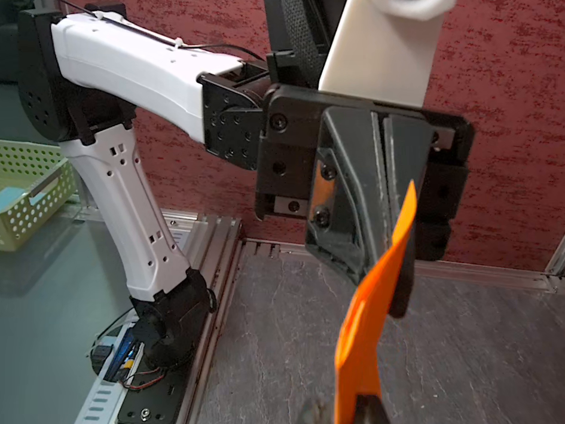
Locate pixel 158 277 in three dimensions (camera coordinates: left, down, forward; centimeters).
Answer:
(14.4, 7.2, 51.4)

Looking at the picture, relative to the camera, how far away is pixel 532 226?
0.805 m

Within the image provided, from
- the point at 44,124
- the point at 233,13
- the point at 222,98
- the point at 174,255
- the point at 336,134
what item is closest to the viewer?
the point at 336,134

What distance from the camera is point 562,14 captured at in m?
0.570

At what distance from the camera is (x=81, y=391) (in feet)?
1.930

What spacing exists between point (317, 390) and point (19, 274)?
517mm

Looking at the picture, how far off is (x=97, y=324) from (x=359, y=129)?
625 millimetres

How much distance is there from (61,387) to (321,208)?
0.558 metres

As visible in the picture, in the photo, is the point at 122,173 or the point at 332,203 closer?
the point at 332,203

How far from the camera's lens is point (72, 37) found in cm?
36.8

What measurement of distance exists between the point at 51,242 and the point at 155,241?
1.251ft

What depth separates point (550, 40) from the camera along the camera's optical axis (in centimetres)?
59.3

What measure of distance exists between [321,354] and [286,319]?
0.085 m

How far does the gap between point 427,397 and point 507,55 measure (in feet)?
1.738

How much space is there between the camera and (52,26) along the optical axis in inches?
14.78

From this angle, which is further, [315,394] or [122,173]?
[315,394]

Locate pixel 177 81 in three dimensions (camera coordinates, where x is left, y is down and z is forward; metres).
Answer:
(0.078, -0.094, 0.319)

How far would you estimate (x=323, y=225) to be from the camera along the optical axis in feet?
0.577

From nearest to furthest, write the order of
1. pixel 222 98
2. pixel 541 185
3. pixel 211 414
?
pixel 222 98 → pixel 211 414 → pixel 541 185

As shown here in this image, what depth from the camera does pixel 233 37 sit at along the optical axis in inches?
26.07

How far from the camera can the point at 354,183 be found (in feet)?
0.447

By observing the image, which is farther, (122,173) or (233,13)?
(233,13)

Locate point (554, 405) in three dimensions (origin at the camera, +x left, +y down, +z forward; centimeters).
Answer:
(-42.7, 28.2, 59.0)
